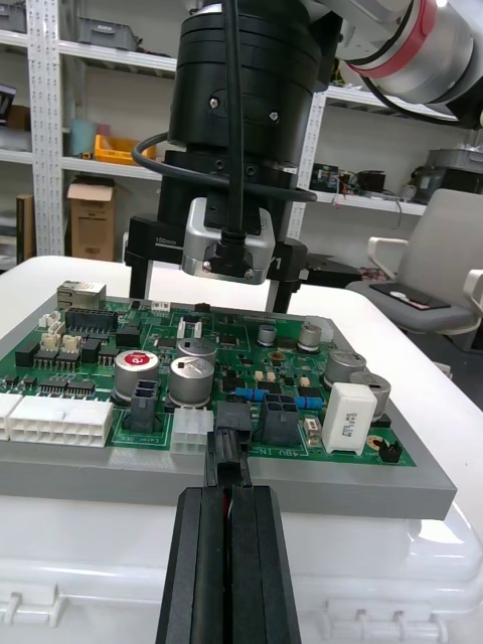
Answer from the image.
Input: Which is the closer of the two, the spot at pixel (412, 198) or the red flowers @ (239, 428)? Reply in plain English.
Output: I don't see the red flowers anywhere in the frame.
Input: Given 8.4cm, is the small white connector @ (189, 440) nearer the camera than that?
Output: No
